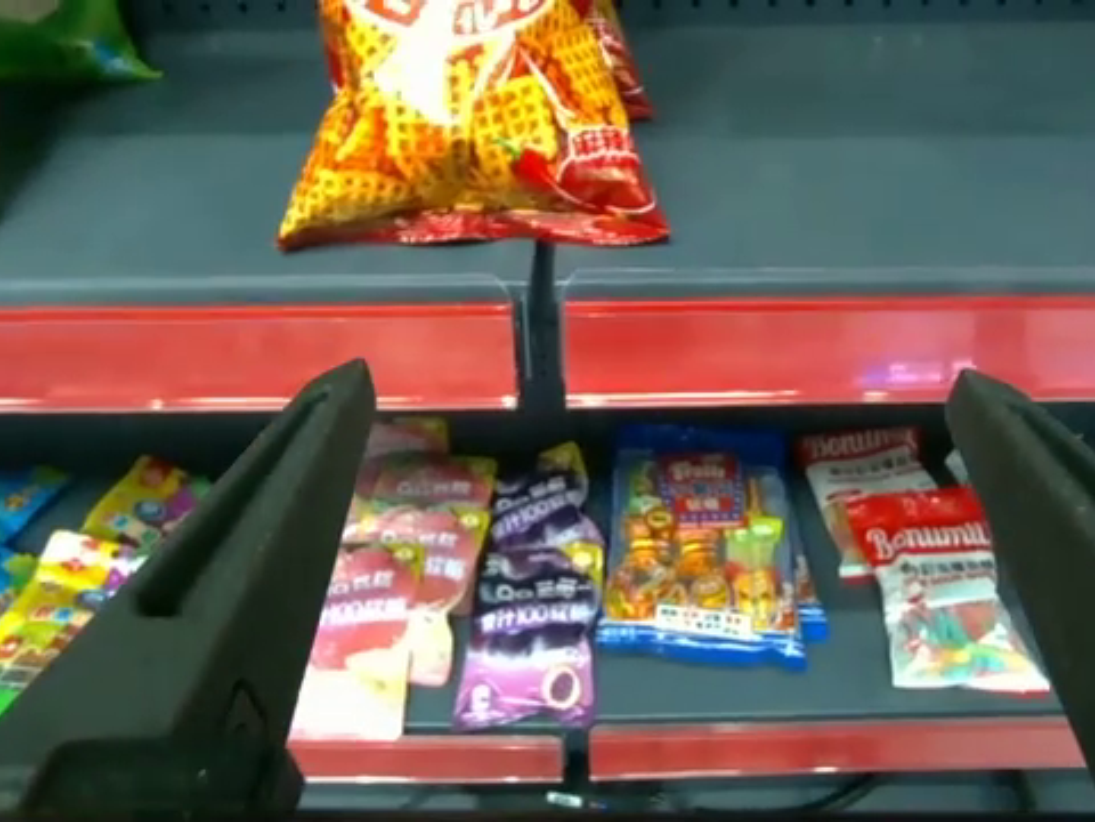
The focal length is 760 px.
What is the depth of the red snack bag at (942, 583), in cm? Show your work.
True size ≈ 13.9 cm
Opposite edges: (917, 492), (970, 685)
Apparent size = √((970 − 917)² + (685 − 492)²) = 200 px
Depth = focal length × true size ÷ apparent size = 760 × 13.9 ÷ 200 = 52.8 cm
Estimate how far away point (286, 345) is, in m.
0.243
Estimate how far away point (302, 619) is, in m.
0.095
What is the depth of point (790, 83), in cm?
35.8
